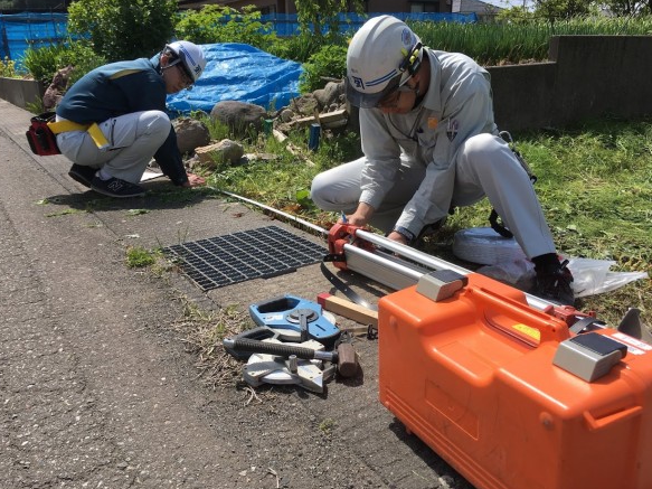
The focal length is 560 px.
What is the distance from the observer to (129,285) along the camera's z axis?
127 inches

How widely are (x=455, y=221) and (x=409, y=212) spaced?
1.15 metres

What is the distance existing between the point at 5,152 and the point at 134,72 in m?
3.73

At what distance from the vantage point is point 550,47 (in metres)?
7.71

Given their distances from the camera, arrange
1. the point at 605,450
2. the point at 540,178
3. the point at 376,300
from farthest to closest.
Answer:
the point at 540,178 > the point at 376,300 > the point at 605,450

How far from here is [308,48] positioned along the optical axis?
1039 centimetres

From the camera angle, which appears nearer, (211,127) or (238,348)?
(238,348)

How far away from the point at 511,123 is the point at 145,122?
4.79 m

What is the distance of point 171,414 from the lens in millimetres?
2113

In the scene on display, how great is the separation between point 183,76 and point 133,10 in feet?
17.8

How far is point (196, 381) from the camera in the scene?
7.59 feet

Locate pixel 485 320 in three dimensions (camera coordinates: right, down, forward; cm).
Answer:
(47, 22, 164)

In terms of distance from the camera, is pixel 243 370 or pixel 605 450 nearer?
pixel 605 450

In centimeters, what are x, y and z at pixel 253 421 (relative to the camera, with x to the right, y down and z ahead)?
(-27, 65, 206)

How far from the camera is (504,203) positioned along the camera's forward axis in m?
2.73

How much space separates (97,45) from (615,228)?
9.18m

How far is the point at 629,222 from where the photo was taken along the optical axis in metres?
3.84

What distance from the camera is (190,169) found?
608 centimetres

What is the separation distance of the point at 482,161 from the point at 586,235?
138cm

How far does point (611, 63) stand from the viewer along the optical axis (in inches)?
321

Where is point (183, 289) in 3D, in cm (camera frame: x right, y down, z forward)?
(-80, 25, 315)

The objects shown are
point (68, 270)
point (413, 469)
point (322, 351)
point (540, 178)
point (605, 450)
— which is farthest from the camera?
point (540, 178)
